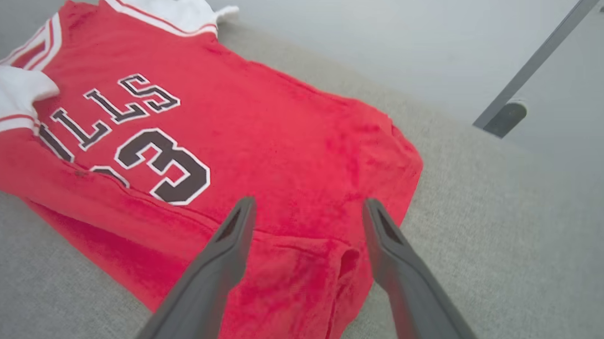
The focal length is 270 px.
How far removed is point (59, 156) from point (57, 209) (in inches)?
2.28

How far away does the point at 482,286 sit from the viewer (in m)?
0.207

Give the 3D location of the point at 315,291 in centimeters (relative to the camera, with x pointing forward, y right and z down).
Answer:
(17.9, 0.8, 7.9)

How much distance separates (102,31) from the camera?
31.0cm

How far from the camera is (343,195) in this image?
8.64 inches

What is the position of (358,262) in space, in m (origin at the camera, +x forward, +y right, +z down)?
(0.188, 0.038, 0.064)

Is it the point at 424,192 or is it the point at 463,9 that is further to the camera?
the point at 463,9

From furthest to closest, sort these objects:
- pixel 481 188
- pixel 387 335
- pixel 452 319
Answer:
pixel 481 188 > pixel 387 335 > pixel 452 319

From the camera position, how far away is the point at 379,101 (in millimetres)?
305

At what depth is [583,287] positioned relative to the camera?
0.218 meters

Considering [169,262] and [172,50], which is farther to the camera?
[172,50]

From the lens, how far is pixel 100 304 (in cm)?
17.8

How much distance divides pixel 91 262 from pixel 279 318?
13.5 centimetres

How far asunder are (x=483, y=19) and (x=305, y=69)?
250 millimetres

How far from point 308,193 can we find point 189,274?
15.5cm

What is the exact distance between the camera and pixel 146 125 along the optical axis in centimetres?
24.3

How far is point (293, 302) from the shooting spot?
178mm

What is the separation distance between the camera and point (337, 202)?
0.217 meters

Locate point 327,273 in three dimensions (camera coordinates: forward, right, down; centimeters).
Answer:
(18.1, 1.7, 6.8)

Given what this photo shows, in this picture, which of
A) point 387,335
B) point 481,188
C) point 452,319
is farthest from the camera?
point 481,188

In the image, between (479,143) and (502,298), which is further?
(479,143)

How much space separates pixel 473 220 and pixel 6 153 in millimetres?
379

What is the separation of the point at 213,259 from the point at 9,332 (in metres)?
0.204
